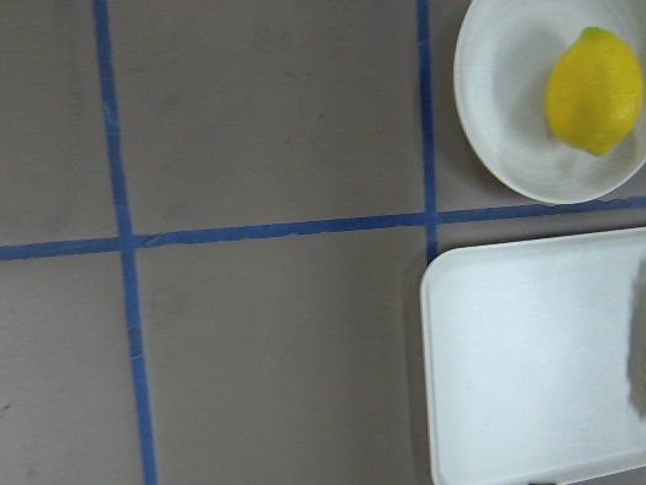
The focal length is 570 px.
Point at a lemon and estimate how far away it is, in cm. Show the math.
Pixel: (594, 100)
Edges: (553, 70), (639, 113)
Apparent size = sqrt((639 - 553)^2 + (113 - 70)^2) = 96 px
Real size: about 7.0 cm
Distance = focal length * real size / apparent size = 570 * 7.0 / 96 = 41.6 cm
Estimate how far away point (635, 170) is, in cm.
46.2
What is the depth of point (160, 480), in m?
0.44
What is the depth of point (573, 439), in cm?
51.3
